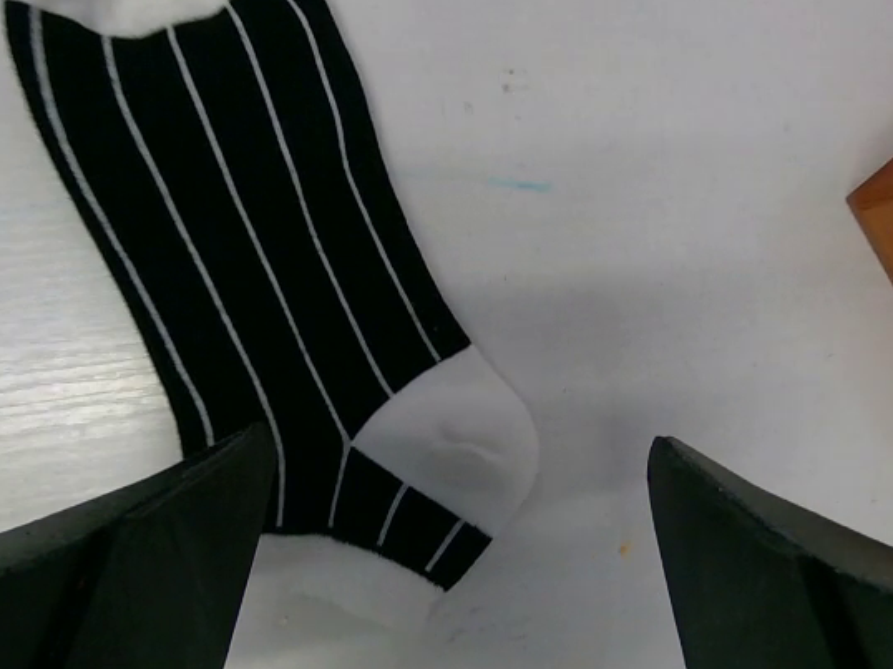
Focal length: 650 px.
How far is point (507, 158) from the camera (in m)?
0.200
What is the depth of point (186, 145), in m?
0.168
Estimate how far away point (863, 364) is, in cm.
23.8
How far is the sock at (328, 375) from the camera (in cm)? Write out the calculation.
True size ≈ 16.9 cm
Edge pixels: (157, 31), (437, 595)
Apparent size = √((437 − 157)² + (595 − 31)²) = 630 px
Depth = focal length × true size ÷ apparent size = 650 × 16.9 ÷ 630 = 17.4 cm
